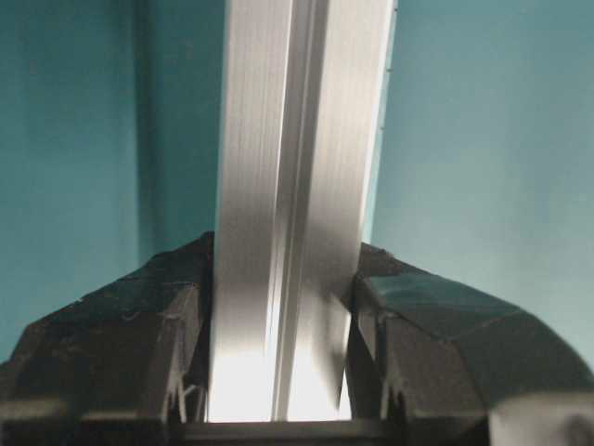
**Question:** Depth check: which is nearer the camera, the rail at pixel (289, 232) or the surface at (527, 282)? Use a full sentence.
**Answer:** Looking at the rail at pixel (289, 232) and the surface at (527, 282), what sits nearer the lens is the rail at pixel (289, 232).

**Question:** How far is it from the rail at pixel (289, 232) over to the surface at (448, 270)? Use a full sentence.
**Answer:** Measured point to point, the rail at pixel (289, 232) and the surface at (448, 270) are 10.6 centimetres apart.

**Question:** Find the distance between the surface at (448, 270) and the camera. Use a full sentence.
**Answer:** Seen from the camera, the surface at (448, 270) lies at a depth of 20.9 centimetres.

